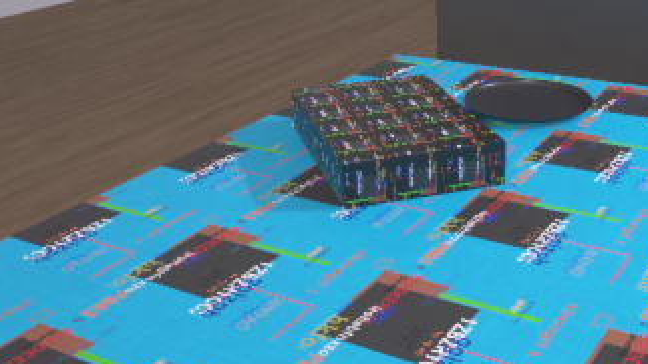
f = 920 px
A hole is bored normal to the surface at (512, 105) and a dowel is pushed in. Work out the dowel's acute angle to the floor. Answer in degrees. 88
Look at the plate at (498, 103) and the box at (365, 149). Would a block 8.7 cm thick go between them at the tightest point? no
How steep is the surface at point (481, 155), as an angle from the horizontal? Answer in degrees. 89
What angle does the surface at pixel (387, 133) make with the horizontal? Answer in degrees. 0
